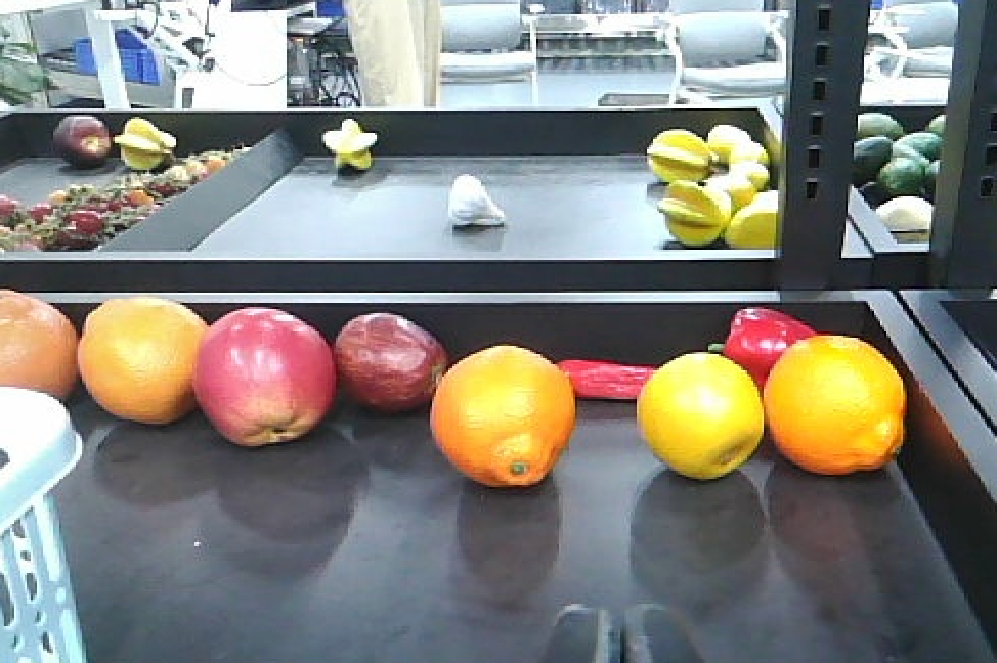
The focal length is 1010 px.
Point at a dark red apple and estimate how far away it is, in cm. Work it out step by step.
Location: (80, 140)
Edges: (82, 115), (82, 166)
Size in pixels = 166 - 115 = 51 px
True size ≈ 7.2 cm
Depth = focal length × true size / size in pixels = 1010 × 7.2 / 51 = 142.6 cm
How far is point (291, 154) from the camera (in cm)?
151.3
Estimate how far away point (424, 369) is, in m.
0.752
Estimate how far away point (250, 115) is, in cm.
151.7
